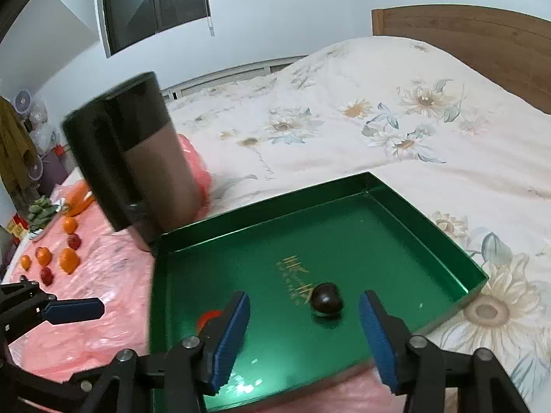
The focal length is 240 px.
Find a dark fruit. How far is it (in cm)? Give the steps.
Position in the image: (325, 301)
Edges: (326, 282), (326, 317)
Span in pixels = 317 - 282 = 35 px
True span ≈ 2.9 cm
Depth = focal length · true span / span in pixels = 240 · 2.9 / 35 = 19.9 cm
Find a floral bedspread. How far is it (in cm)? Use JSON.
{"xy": [442, 130], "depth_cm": 42.5}
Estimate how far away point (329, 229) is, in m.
0.287
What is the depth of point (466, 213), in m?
0.265
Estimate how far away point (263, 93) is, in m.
0.854
